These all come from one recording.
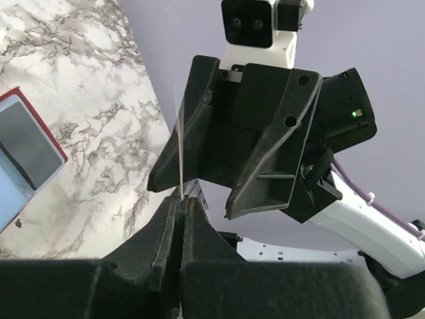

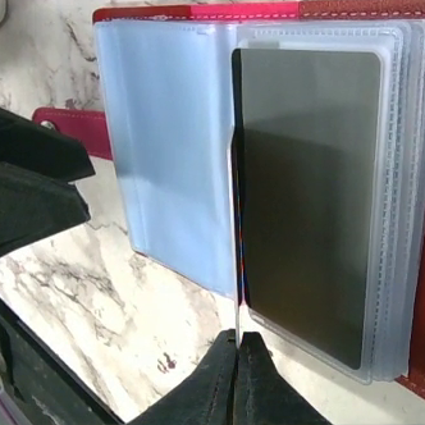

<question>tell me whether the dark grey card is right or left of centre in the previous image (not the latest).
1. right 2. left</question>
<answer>2. left</answer>
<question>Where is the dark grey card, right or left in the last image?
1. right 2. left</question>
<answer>1. right</answer>
